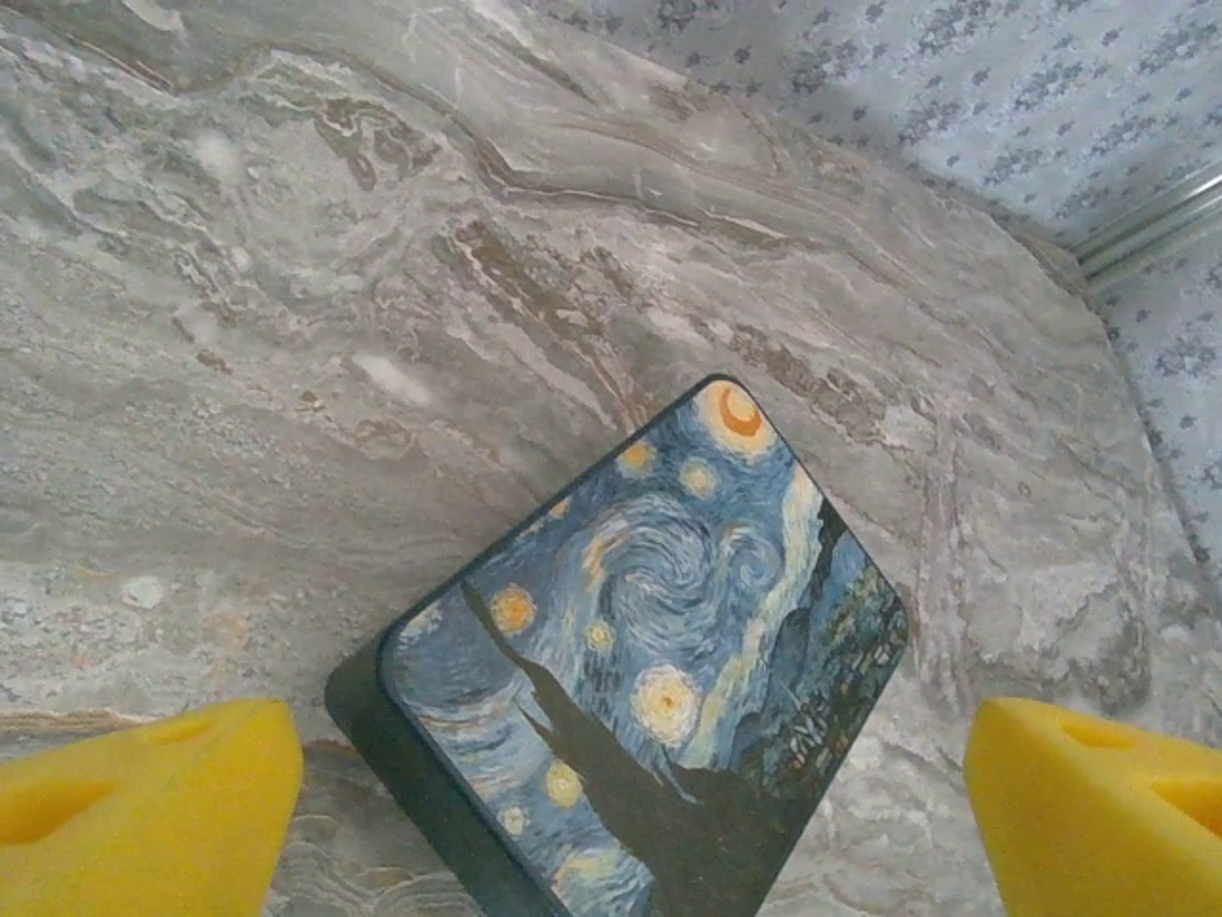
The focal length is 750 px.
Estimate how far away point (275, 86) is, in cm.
30.9
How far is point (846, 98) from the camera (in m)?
0.539
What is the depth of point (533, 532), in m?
0.215
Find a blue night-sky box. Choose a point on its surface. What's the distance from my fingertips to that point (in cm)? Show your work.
Where the fingertips would meet: pixel (622, 736), depth ≈ 9.3 cm
Blue night-sky box: pixel (659, 660), depth ≈ 22.4 cm
Ahead = object depth - fingertip depth = 22.4 - 9.3 = 13.1 cm
Right of the fingertips ≈ 1.4 cm
Down from the fingertips ≈ 2.6 cm
Total distance = sqrt(ahead^2 + right^2 + down^2) = sqrt(13.1^2 + 1.4^2 + 2.6^2) = 13.4 cm
